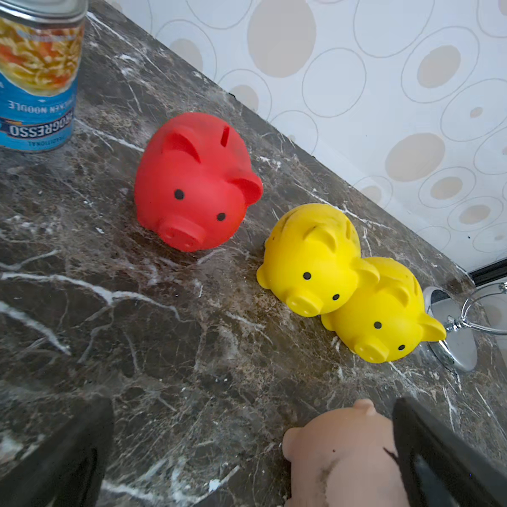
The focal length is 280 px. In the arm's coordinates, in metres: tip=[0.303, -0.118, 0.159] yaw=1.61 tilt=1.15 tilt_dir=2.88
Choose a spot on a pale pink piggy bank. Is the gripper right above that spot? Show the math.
Pale pink piggy bank: at (339, 453)
Where the gripper would land: (130, 436)
Error right in the picture ≈ 0.129 m
Error up in the picture ≈ -0.009 m
Picture right, in the arm's axes = (cos(yaw), sin(yaw)) = (cos(1.61), sin(1.61)) = (-0.039, 0.999)
Picture up, in the arm's axes = (-sin(yaw), cos(yaw)) = (-0.999, -0.039)
Move = error right × picture right + error up × picture up = 0.129 × (-0.039, 0.999) + (-0.009) × (-0.999, -0.039) = (0.004, 0.129) m
New position = tip + move = (0.303, -0.118) + (0.004, 0.129) = (0.307, 0.011) m
Length of the move = √(0.004² + 0.129²) = 0.129 m
Lined up (within 0.02 m)? 0.129 ≥ 0.02, so no
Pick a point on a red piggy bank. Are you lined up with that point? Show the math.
Red piggy bank: at (199, 185)
Where the gripper would land: (130, 436)
Error right in the picture ≈ -0.008 m, ignoring height (the point only appears right of the landing spot because of the viewpoint)
Error up in the picture ≈ 0.147 m
Picture right, in the arm's axes = (cos(yaw), sin(yaw)) = (cos(1.61), sin(1.61)) = (-0.039, 0.999)
Picture up, in the arm's axes = (-sin(yaw), cos(yaw)) = (-0.999, -0.039)
Move = error right × picture right + error up × picture up = -0.008 × (-0.039, 0.999) + 0.147 × (-0.999, -0.039) = (-0.147, -0.014) m
New position = tip + move = (0.303, -0.118) + (-0.147, -0.014) = (0.156, -0.132) m
Length of the move = √((-0.147)² + (-0.014)²) = 0.148 m
Lined up (within 0.02 m)? 0.148 ≥ 0.02, so no
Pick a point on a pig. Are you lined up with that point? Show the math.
Pig: at (314, 268)
Where the gripper would land: (130, 436)
Error right in the picture ≈ 0.115 m
Error up in the picture ≈ 0.125 m
Picture right, in the arm's axes = (cos(yaw), sin(yaw)) = (cos(1.61), sin(1.61)) = (-0.039, 0.999)
Picture up, in the arm's axes = (-sin(yaw), cos(yaw)) = (-0.999, -0.039)
Move = error right × picture right + error up × picture up = 0.115 × (-0.039, 0.999) + 0.125 × (-0.999, -0.039) = (-0.129, 0.110) m
New position = tip + move = (0.303, -0.118) + (-0.129, 0.110) = (0.174, -0.008) m
Length of the move = √((-0.129)² + 0.110²) = 0.170 m
Lined up (within 0.02 m)? 0.170 ≥ 0.02, so no
